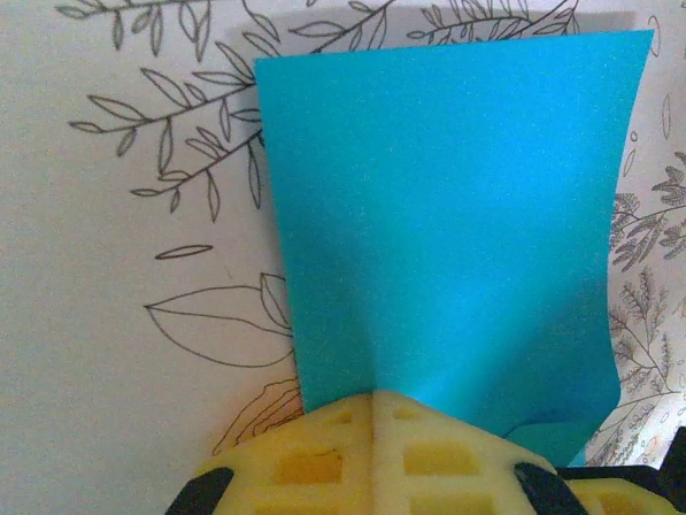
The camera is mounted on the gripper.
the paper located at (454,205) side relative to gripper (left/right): right
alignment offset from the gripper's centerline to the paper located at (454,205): right 0.6 in, up 1.6 in
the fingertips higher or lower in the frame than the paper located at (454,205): lower
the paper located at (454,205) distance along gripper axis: 0.5 in
